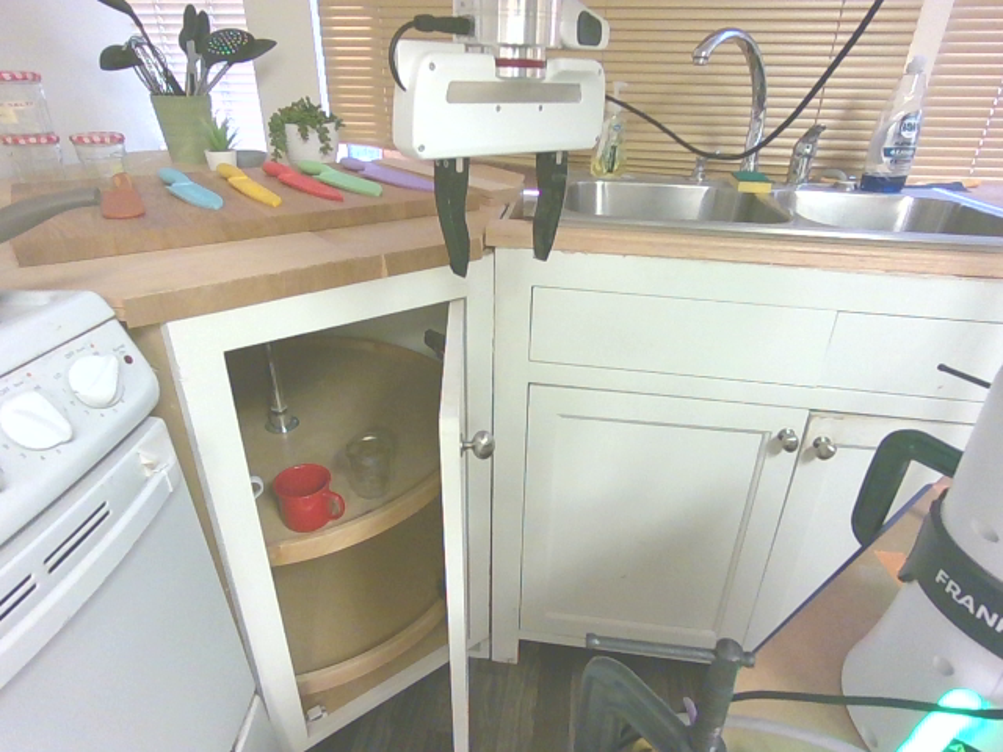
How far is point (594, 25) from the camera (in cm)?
49.0
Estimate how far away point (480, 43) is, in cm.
45.1
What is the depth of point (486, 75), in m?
0.464
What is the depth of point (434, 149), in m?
0.460
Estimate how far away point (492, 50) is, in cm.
46.2
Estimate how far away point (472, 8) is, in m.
0.443
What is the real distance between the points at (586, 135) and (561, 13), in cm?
10.9
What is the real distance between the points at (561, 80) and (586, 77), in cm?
2.6
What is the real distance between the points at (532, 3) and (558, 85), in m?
0.081
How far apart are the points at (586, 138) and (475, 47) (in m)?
0.129
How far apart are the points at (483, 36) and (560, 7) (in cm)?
6.3
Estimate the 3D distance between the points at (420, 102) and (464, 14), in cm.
7.6
